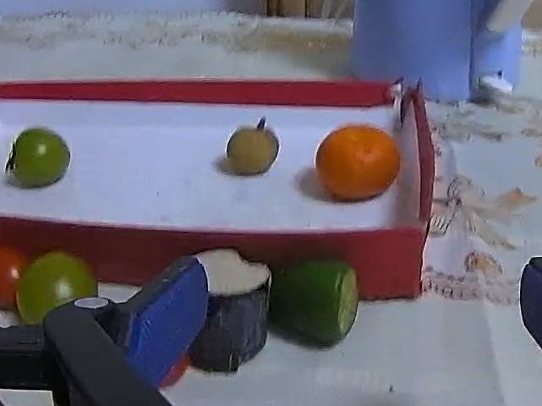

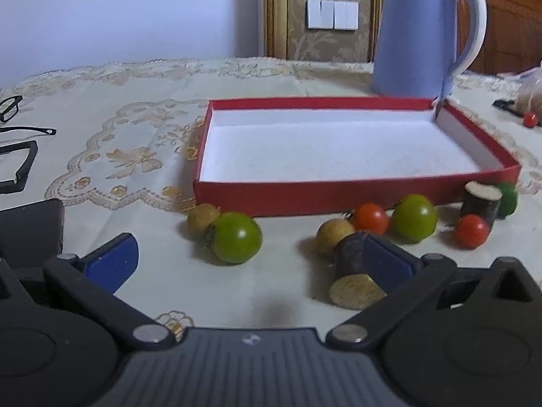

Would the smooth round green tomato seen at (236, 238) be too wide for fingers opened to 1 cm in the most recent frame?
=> Yes.
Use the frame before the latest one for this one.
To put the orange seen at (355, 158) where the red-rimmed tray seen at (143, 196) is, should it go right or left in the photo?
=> Left.
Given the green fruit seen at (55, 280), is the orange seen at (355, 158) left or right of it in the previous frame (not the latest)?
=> Right.
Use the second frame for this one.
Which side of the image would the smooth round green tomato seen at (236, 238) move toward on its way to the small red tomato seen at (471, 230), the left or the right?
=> Right.
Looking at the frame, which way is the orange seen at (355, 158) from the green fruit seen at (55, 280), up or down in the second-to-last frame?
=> Up.
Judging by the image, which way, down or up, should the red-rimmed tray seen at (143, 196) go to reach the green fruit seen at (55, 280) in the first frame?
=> Down.
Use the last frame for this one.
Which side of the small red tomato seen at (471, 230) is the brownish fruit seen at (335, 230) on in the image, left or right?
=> Left.
